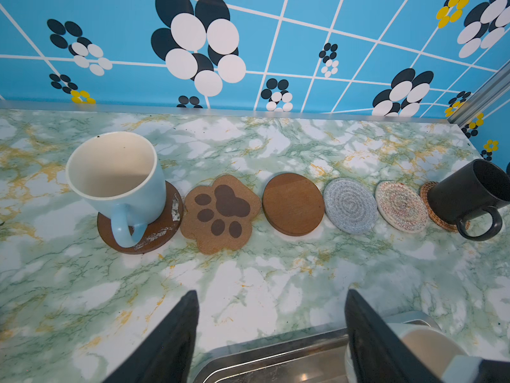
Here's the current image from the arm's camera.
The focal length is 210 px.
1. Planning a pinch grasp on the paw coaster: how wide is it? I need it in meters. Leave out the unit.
0.12
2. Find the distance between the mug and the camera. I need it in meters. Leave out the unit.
0.28
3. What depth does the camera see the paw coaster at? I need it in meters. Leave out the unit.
0.34
